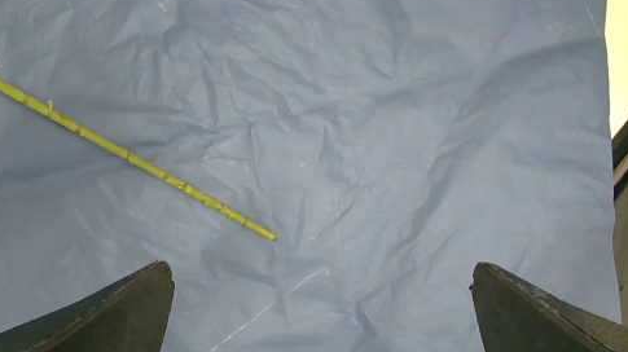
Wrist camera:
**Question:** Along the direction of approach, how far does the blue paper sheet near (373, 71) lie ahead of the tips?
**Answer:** About 18.9 cm.

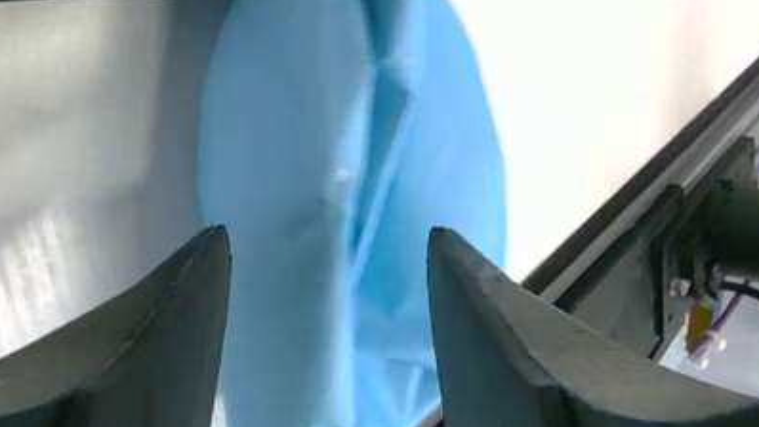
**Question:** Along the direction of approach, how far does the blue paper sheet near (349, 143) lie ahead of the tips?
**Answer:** About 1.7 cm.

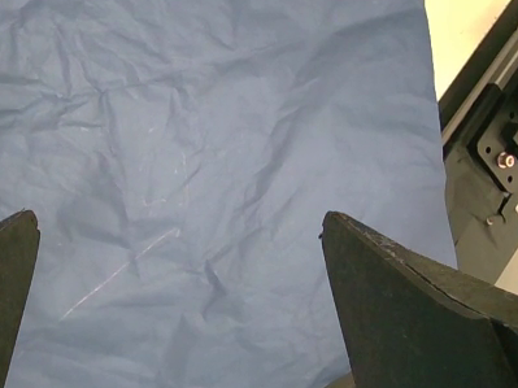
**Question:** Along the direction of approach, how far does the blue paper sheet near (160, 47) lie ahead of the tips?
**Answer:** About 18.5 cm.

